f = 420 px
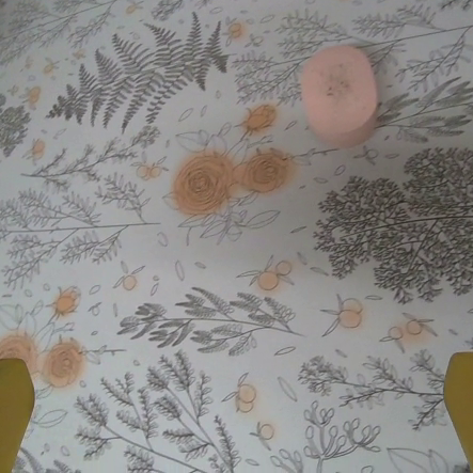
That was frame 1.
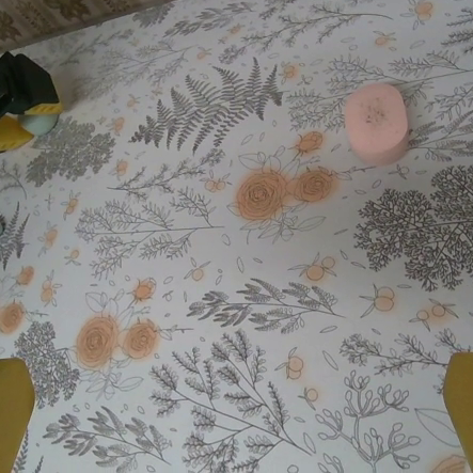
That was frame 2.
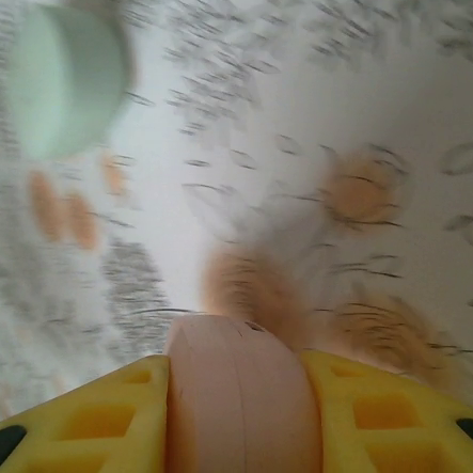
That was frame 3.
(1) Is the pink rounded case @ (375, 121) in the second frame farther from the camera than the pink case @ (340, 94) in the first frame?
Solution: yes
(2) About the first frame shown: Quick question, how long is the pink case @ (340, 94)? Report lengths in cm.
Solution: approx. 5.9 centimetres
